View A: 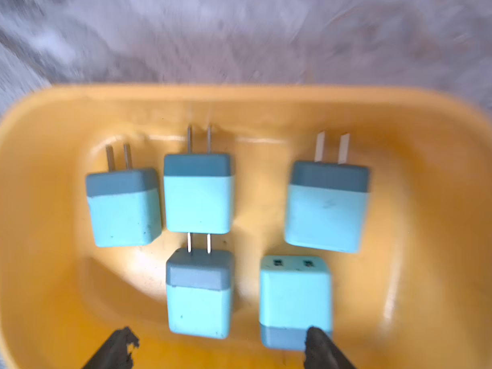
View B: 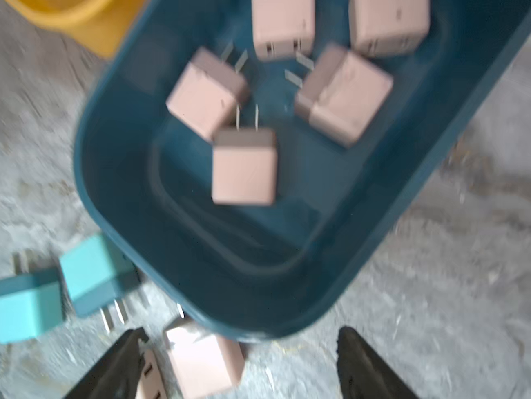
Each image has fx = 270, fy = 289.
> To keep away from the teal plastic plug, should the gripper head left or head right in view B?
right
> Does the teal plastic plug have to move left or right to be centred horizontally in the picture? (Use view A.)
left
